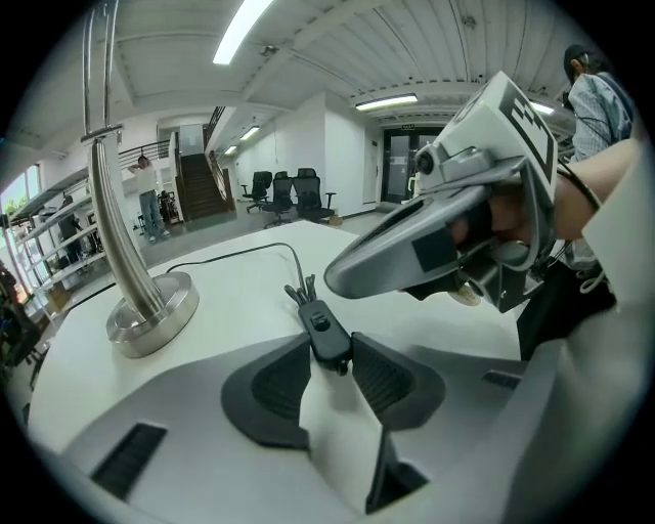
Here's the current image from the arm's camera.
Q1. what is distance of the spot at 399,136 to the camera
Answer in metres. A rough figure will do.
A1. Around 3.54 metres

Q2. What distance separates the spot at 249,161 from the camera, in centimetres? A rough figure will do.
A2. Around 449 centimetres

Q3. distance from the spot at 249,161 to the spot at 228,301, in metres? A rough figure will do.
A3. Around 6.13 metres

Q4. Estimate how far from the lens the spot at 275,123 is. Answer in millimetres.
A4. Around 3170 millimetres

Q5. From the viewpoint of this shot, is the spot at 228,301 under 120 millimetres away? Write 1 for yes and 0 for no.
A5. 0

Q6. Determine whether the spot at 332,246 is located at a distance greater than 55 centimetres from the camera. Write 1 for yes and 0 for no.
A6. 0

